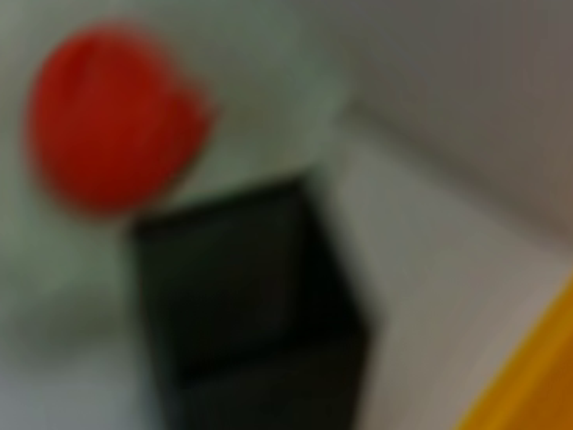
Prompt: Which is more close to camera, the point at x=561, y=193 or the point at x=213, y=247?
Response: The point at x=213, y=247

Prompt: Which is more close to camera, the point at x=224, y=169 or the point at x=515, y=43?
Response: The point at x=515, y=43

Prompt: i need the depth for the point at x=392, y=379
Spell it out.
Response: Forty-four centimetres

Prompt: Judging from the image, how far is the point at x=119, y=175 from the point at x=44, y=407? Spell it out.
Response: Twelve centimetres

